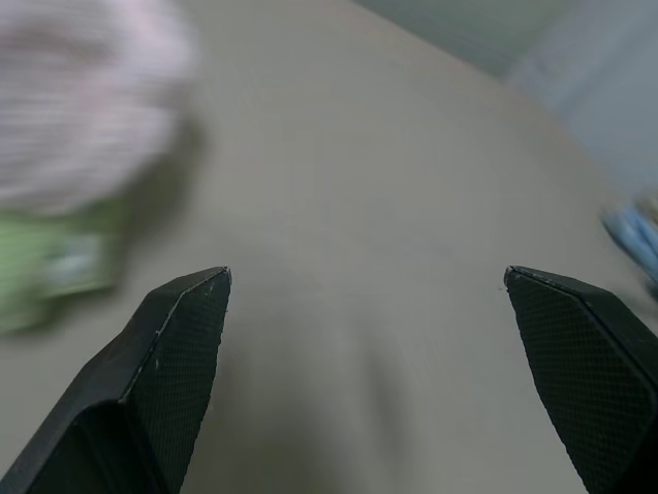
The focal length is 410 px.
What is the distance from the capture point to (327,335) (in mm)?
220

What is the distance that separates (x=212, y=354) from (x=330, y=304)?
0.149 m

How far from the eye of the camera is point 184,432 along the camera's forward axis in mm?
72

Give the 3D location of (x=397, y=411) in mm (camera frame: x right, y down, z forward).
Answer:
(35, 86, 210)

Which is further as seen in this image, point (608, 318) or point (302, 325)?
point (302, 325)

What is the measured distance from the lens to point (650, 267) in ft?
1.791

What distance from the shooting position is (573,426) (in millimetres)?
74

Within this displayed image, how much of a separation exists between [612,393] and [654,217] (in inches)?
23.86

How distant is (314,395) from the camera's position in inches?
7.60

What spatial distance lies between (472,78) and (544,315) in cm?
83.9

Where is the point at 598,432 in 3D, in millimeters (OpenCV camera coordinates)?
(46, 32, 68)

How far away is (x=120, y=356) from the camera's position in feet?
0.204

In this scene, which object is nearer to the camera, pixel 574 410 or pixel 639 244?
pixel 574 410

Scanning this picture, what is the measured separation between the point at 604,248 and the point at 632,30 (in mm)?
714

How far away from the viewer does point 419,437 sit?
20.6 cm

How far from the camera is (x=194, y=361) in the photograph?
78 mm

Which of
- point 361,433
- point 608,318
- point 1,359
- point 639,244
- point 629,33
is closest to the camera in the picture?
point 608,318

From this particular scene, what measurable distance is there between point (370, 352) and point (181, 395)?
16.7 centimetres

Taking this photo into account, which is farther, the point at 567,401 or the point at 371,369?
the point at 371,369

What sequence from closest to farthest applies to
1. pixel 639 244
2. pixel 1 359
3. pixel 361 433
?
pixel 1 359 < pixel 361 433 < pixel 639 244

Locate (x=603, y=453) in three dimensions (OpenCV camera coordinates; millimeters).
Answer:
(46, 34, 66)

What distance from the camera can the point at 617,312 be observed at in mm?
70

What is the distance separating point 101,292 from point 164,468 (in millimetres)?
125
